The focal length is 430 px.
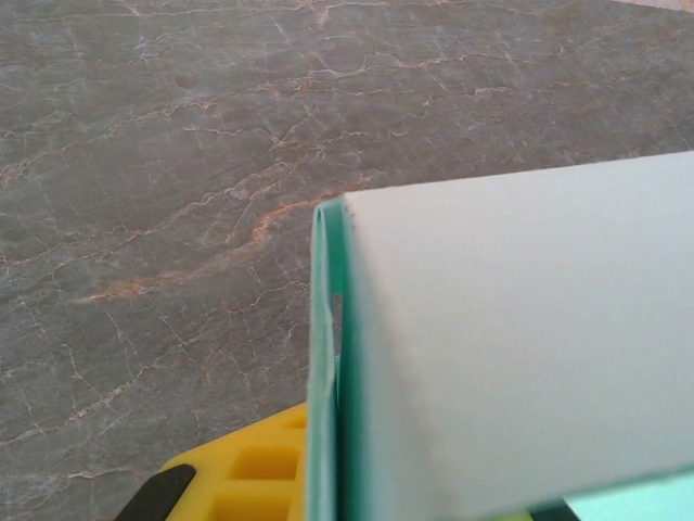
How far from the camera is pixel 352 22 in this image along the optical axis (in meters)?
0.345

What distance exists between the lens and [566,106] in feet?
1.185

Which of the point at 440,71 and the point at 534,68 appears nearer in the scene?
the point at 440,71

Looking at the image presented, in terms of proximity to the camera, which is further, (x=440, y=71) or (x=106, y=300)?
(x=440, y=71)

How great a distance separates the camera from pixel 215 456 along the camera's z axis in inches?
2.60

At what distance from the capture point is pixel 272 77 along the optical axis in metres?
0.299

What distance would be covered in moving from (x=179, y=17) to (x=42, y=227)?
0.598ft

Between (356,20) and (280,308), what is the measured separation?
0.840 feet

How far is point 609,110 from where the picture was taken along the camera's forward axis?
374 millimetres

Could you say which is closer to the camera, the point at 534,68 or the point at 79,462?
the point at 79,462

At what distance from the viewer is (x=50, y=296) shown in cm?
20.6

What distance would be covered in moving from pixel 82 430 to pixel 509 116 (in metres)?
0.347

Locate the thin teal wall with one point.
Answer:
(322, 402)

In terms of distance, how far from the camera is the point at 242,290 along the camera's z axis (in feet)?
0.753

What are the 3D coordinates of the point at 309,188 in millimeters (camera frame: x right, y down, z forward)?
(-20, -46, 267)

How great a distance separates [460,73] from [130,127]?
0.254m

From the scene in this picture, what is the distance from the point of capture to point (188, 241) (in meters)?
0.234

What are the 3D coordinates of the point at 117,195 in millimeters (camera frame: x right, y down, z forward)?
(-125, -37, 236)
